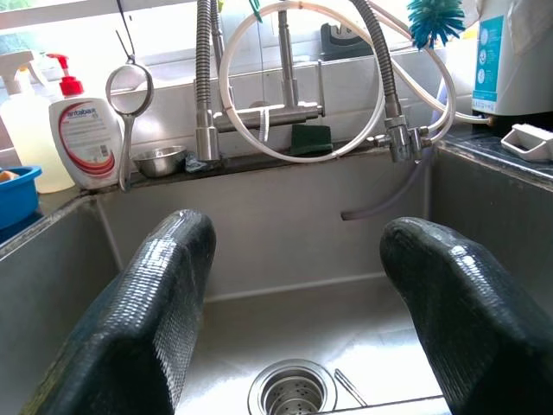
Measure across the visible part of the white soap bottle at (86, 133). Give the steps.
Real size ≈ 15.8 cm
Opposite edges: (74, 76), (99, 186)
Size in the image = √((99 - 74)² + (186 - 76)²) = 113 px
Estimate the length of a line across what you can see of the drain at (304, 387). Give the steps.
Real size ≈ 10.3 cm
Opposite edges: (251, 387), (335, 387)
Size in the image = 335 - 251 = 84 px
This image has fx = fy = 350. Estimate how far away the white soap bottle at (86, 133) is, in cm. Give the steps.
Depth = focal length × real size / size in the image = 350 × 15.8 / 113 = 48.9 cm
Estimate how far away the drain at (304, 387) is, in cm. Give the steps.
Depth = focal length × real size / size in the image = 350 × 10.3 / 84 = 42.9 cm
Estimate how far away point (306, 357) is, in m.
0.47
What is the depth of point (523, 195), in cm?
34.0
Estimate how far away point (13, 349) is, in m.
0.34
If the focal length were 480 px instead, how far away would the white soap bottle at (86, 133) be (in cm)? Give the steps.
Depth = focal length × real size / size in the image = 480 × 15.8 / 113 = 67.1 cm
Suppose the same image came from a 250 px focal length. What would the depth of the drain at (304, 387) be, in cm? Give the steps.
Depth = focal length × real size / size in the image = 250 × 10.3 / 84 = 30.7 cm
